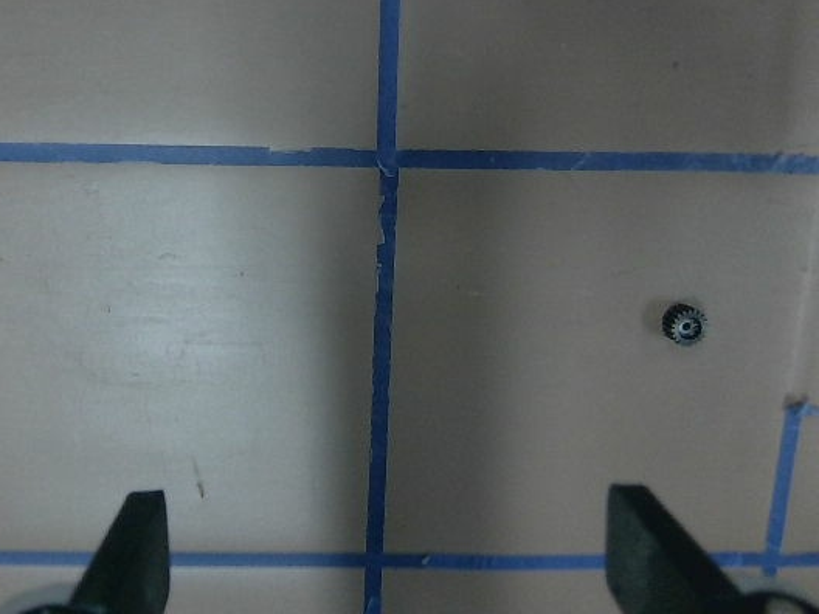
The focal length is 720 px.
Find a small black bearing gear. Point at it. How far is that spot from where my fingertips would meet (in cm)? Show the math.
Where the fingertips would meet: at (382, 502), depth ≈ 16.0 cm
Small black bearing gear: at (683, 323), depth ≈ 40.1 cm
Ahead = object depth - fingertip depth = 40.1 - 16.0 = 24.1 cm
Right of the fingertips ≈ 18.6 cm
Down from the fingertips ≈ -1.4 cm
Distance = sqrt(ahead^2 + right^2 + down^2) = sqrt(24.1^2 + 18.6^2 + (-1.4)^2) = 30.5 cm
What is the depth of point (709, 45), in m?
0.377
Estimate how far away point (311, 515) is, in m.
0.429
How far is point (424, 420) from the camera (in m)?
0.417
